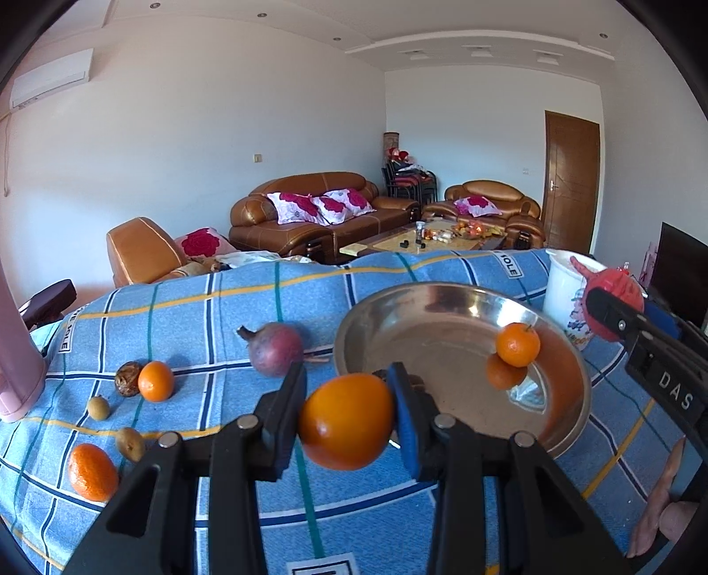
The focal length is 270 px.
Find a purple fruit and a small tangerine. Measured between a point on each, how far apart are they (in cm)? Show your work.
Purple fruit: at (277, 350), depth ≈ 21.5 cm
Small tangerine: at (518, 344), depth ≈ 21.4 cm
Difference across the image ≈ 21.7 cm
Depth difference = 21.5 − 21.4 = 0.1 cm
Straight-line distance = √(difference across the image² + depth difference²) = √(21.7² + 0.1²) = 21.7 cm
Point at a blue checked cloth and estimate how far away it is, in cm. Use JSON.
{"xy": [199, 310], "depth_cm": 26.3}
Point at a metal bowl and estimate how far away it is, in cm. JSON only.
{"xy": [443, 327], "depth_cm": 28.1}
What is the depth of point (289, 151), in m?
2.67
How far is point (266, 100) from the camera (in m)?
2.21
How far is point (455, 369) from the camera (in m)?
0.23
